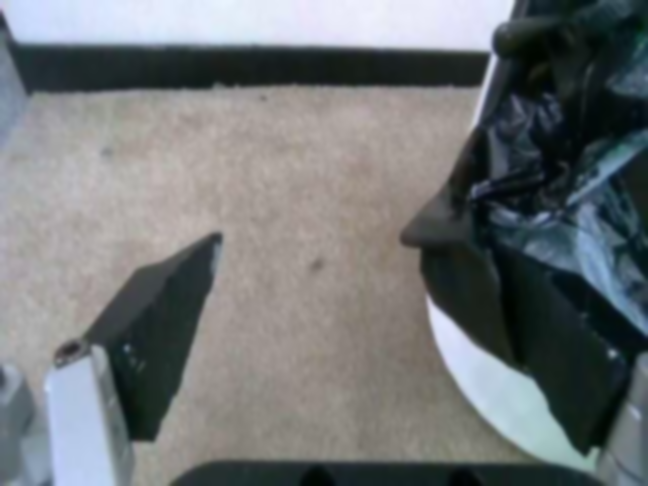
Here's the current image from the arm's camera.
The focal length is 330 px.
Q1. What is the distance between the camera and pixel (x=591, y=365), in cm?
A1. ~7.8 cm.

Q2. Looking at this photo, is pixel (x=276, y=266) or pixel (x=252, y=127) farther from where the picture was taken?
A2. Pixel (x=252, y=127).

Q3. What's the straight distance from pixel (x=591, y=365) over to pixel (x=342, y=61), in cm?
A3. ~55.2 cm.

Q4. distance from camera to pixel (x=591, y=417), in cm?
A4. ~7.8 cm.

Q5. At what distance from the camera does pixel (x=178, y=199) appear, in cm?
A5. ~39.6 cm.

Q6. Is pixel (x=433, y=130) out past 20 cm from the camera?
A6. Yep.

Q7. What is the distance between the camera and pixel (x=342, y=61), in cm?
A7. ~56.4 cm.

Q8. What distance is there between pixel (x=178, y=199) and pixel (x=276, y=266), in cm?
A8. ~14.4 cm.

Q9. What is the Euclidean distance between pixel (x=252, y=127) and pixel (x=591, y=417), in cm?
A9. ~47.5 cm.

